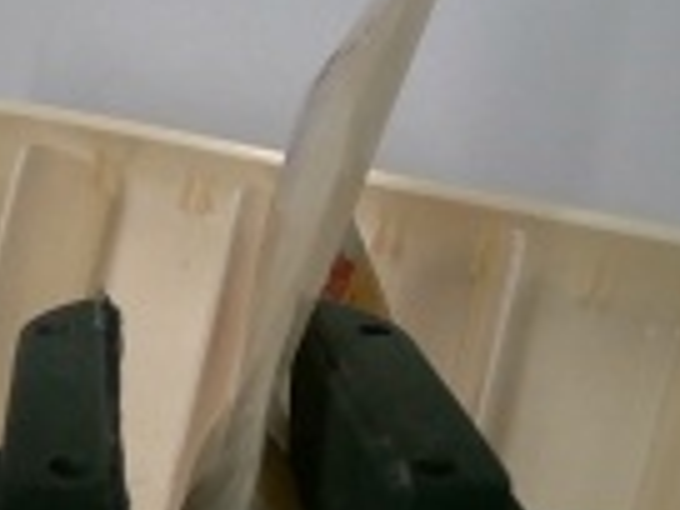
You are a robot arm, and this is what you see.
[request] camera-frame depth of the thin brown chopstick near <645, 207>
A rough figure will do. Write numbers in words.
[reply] Thin brown chopstick not visible.
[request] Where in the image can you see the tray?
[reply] <637, 387>
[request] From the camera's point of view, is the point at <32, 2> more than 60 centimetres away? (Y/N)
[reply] N.
